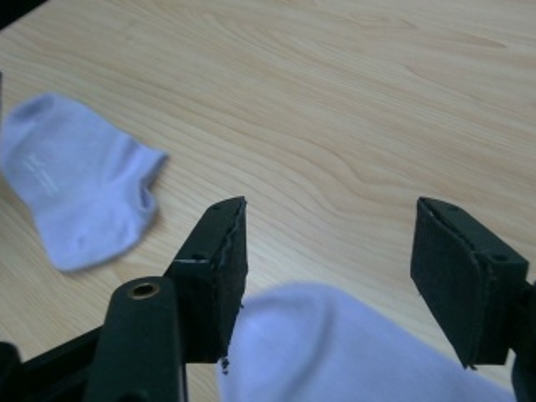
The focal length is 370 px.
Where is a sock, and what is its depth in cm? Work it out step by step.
Pixel: (79, 170)
Edge pixels: (40, 234), (107, 122)
Size in the image = √((107 - 40)² + (234 - 122)²) = 131 px
True size ≈ 9.3 cm
Distance from the camera = focal length × true size / size in the image = 370 × 9.3 / 131 = 26.3 cm
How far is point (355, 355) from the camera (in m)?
0.17
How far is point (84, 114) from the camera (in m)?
0.29
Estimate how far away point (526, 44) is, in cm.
26.8
